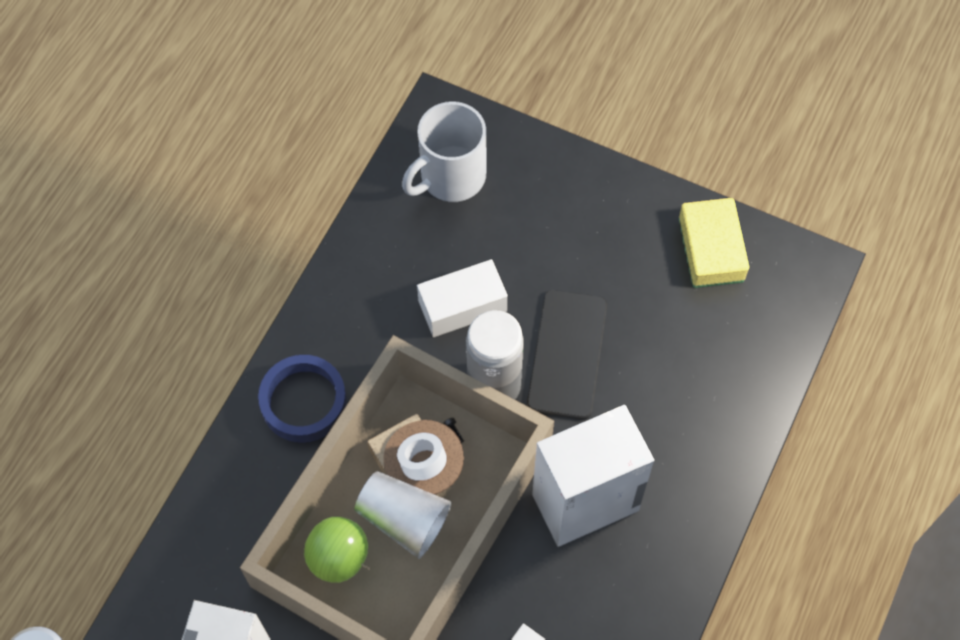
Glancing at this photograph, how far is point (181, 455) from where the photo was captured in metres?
2.551

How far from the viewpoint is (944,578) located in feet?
6.720

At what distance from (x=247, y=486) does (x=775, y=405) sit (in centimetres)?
59.4

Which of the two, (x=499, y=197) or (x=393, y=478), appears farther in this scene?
(x=499, y=197)

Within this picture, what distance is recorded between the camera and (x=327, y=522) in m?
1.582

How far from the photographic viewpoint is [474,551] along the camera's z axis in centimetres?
155.5

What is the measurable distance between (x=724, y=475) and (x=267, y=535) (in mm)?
501

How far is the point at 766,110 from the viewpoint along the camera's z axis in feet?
9.286

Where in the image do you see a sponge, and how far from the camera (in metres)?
(713, 243), 1.745 metres

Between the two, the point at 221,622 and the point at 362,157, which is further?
the point at 362,157

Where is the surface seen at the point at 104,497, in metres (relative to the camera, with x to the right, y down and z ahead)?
(-0.624, 0.295, 2.520)

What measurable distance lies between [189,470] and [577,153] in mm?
596

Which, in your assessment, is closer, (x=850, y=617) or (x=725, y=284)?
(x=725, y=284)

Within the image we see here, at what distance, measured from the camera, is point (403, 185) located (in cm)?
175.5

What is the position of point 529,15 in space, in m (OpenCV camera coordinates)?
(0.095, -0.586, 2.923)

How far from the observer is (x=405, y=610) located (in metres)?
1.602

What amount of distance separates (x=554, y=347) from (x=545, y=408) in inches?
2.96

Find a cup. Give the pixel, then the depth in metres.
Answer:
[403, 512], 1.566 metres

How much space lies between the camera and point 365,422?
1675 mm
